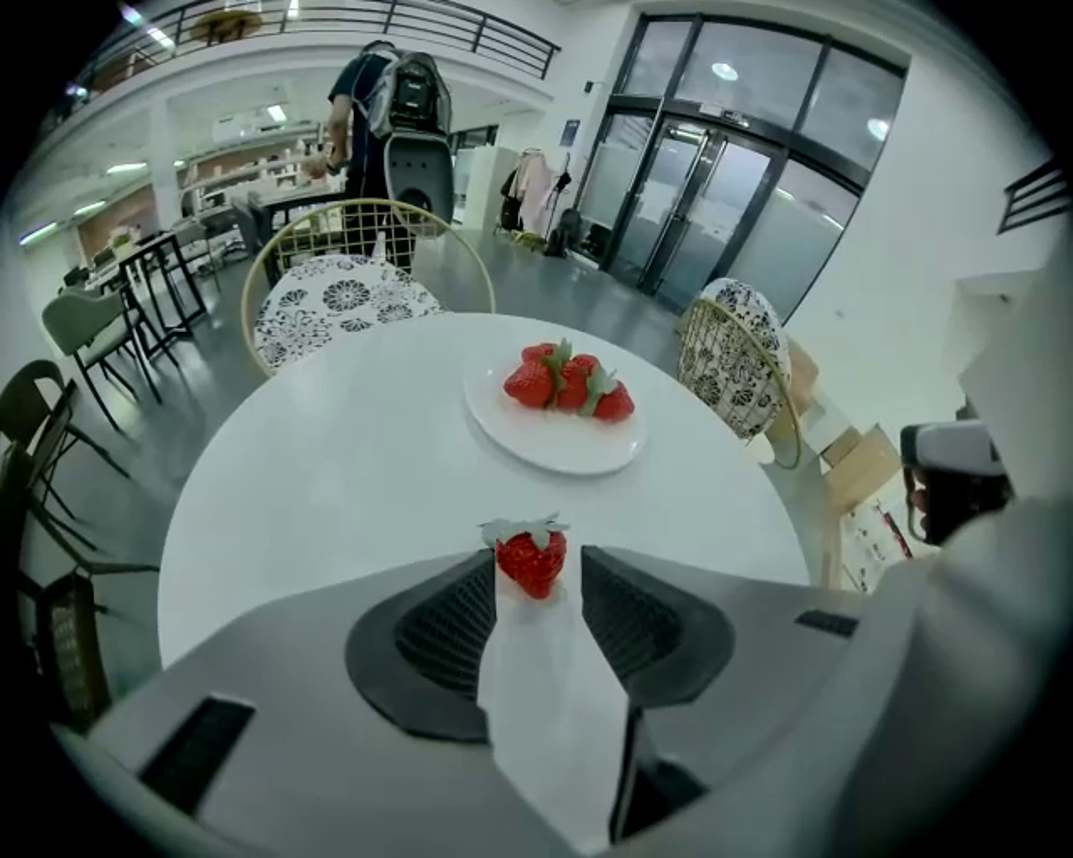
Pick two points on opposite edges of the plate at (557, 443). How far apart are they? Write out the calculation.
Real span: about 14.0 cm
Opposite edges: (465, 383), (639, 449)
Apparent span = sqrt((639 - 465)^2 + (449 - 383)^2) = 186 px
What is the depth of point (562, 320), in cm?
212.7
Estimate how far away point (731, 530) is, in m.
0.17
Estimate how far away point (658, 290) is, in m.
3.15
